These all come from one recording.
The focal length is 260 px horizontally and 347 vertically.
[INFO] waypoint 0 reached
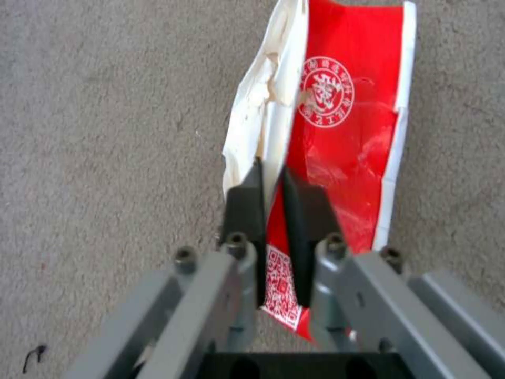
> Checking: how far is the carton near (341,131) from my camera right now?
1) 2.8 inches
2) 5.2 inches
2
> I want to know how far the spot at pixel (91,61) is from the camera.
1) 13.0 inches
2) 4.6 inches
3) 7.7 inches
3
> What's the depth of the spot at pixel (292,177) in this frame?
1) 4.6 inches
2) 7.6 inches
1
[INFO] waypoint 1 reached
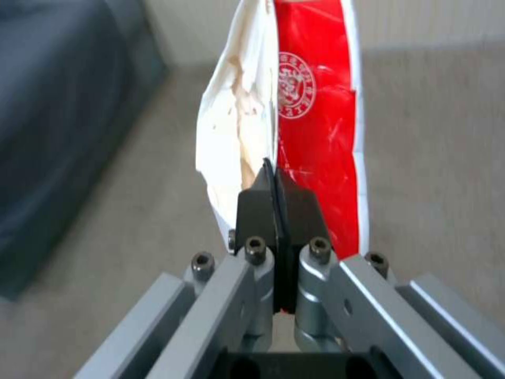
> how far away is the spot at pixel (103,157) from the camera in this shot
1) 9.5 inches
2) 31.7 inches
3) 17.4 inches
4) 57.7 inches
2
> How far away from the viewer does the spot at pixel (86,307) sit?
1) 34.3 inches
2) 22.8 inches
2
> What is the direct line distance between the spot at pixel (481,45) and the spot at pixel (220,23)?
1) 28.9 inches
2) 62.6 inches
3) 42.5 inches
1
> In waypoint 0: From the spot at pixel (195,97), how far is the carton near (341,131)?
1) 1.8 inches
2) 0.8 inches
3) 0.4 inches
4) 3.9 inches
4
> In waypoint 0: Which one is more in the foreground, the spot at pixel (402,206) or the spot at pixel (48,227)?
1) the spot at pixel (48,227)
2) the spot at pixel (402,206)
2
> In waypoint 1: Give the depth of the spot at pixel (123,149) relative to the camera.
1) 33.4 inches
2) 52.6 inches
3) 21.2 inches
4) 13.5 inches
1
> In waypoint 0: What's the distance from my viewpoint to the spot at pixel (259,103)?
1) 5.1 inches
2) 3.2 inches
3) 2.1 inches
1
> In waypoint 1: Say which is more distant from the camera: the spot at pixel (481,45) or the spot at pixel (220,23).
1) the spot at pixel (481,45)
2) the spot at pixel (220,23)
2
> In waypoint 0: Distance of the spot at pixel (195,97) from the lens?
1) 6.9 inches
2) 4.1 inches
1
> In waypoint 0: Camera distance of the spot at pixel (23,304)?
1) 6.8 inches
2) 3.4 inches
1
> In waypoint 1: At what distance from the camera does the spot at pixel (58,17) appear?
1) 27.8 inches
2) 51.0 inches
1
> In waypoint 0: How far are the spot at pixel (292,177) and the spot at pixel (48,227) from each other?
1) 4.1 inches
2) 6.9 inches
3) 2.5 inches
2
